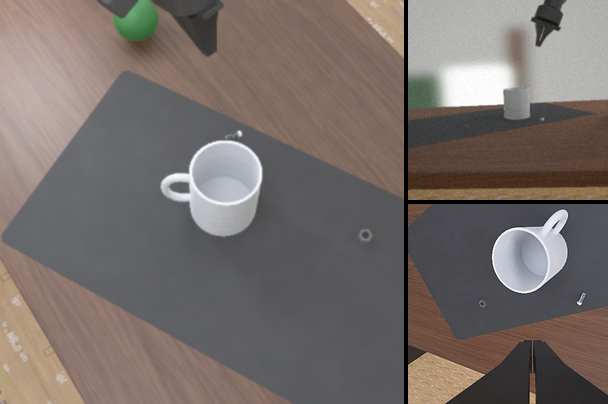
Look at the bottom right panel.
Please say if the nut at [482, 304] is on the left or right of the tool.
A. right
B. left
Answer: B
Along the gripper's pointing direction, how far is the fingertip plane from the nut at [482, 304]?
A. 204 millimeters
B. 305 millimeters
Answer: B
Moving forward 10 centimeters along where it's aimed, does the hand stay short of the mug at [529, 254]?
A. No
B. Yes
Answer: B
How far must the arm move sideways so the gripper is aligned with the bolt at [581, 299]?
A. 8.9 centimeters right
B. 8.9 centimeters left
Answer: A
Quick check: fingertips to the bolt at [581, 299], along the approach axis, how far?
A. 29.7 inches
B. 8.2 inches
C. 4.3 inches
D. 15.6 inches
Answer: B
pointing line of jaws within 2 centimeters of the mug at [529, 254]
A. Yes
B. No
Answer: B
